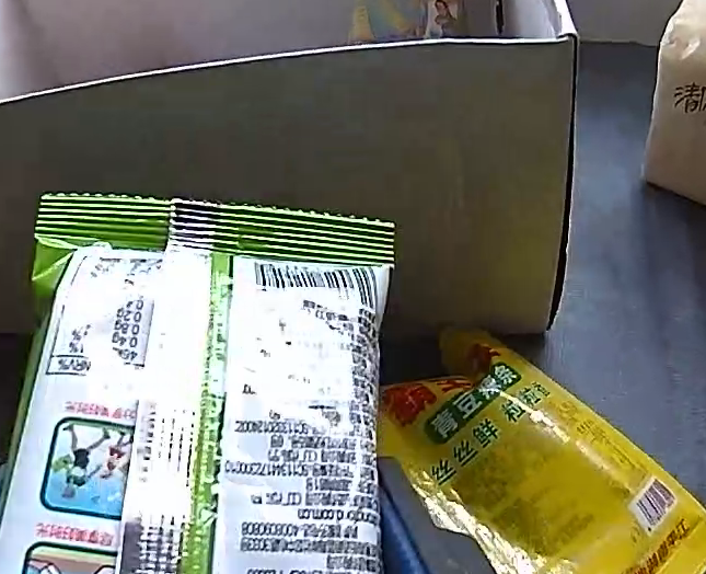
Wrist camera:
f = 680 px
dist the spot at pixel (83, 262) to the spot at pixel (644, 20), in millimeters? About 365 mm, straight-line.
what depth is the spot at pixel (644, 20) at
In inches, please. About 14.1 in.
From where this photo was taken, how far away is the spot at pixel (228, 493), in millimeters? Close to 98 mm.
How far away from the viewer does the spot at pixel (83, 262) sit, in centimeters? Depth: 12.5 cm.
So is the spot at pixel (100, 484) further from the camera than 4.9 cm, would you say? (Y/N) Y.
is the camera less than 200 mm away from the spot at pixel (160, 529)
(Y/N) Y.
